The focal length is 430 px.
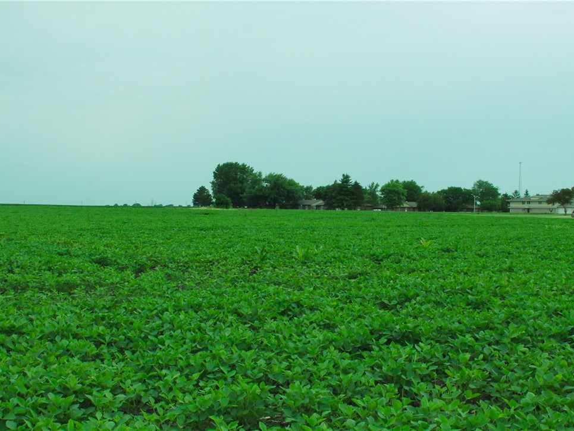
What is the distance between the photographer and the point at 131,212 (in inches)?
1691

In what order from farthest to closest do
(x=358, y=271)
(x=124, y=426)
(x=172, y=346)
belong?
(x=358, y=271) → (x=172, y=346) → (x=124, y=426)

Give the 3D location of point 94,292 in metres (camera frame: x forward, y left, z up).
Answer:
(5.76, 2.62, -1.05)

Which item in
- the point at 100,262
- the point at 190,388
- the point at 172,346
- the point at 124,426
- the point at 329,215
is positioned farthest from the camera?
the point at 329,215

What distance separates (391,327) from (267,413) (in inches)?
69.3

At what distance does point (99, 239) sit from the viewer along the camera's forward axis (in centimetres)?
1265

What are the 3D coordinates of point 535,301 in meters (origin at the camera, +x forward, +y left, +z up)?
(4.99, -2.84, -0.99)

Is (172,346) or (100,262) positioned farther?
(100,262)

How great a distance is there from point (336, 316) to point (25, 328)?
301cm

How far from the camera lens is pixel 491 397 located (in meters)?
3.31

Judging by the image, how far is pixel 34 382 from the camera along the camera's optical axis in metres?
2.87

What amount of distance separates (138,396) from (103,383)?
0.28 meters

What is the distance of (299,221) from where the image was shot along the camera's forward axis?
2605 centimetres

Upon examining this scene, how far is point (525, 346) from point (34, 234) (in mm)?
15377

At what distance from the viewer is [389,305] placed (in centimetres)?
533

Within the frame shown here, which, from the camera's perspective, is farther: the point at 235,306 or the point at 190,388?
the point at 235,306

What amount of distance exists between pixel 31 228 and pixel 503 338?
17938 mm

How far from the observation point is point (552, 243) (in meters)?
12.2

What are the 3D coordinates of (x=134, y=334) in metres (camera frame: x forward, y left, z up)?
(3.89, 1.40, -1.09)

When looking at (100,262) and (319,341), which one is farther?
(100,262)

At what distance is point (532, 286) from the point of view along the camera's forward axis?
590 cm

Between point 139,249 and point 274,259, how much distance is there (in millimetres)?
3609

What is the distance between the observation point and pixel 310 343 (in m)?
3.68
